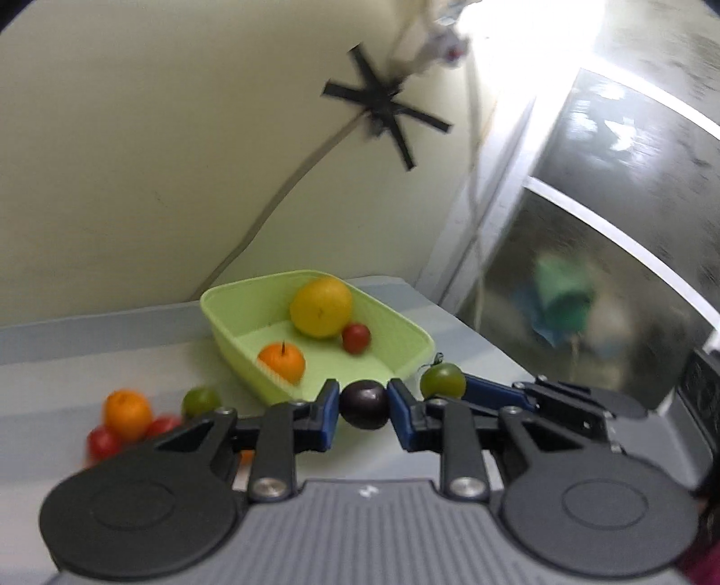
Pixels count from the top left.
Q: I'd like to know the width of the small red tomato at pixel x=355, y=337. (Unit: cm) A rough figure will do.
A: 3 cm.
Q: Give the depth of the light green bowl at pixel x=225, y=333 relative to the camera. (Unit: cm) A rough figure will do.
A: 22 cm.
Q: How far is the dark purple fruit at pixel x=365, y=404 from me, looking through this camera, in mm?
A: 138 mm.
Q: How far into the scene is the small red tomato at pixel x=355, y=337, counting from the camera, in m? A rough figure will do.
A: 0.33 m.
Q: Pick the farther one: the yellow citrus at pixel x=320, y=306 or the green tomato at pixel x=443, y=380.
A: The yellow citrus.
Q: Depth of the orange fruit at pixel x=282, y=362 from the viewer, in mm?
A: 247 mm.
